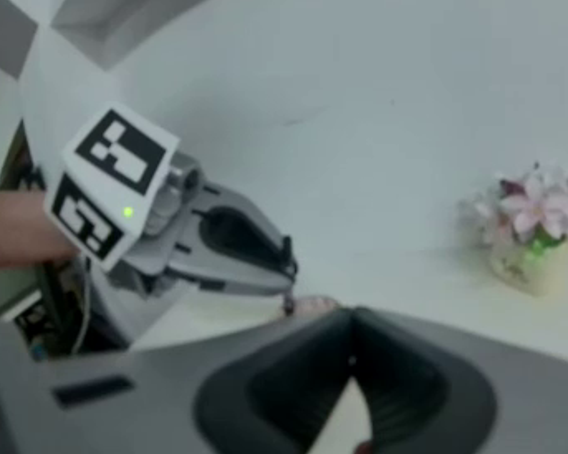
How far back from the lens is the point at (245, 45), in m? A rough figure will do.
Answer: It's roughly 0.42 m from the lens.
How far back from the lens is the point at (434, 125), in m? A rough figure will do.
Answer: It's roughly 0.33 m from the lens.
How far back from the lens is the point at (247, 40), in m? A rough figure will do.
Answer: It's roughly 0.42 m from the lens.
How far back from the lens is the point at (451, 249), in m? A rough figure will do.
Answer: It's roughly 0.41 m from the lens.
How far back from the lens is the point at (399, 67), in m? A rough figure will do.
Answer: It's roughly 0.32 m from the lens.
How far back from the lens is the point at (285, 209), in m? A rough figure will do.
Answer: It's roughly 0.55 m from the lens.
